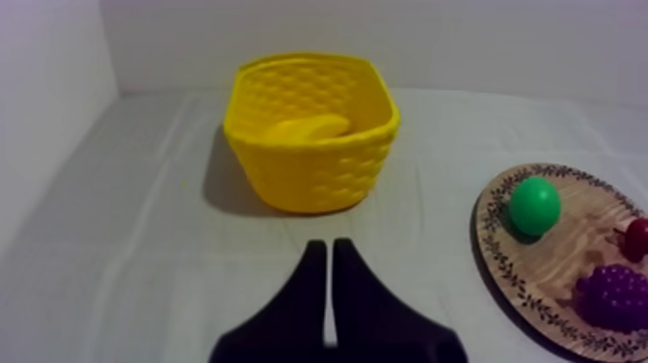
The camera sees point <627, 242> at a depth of 37.0 cm.
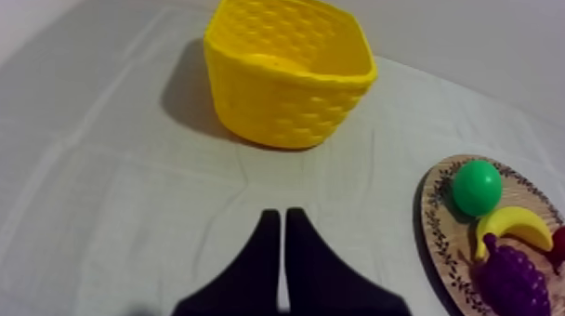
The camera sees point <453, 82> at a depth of 72.3 cm.
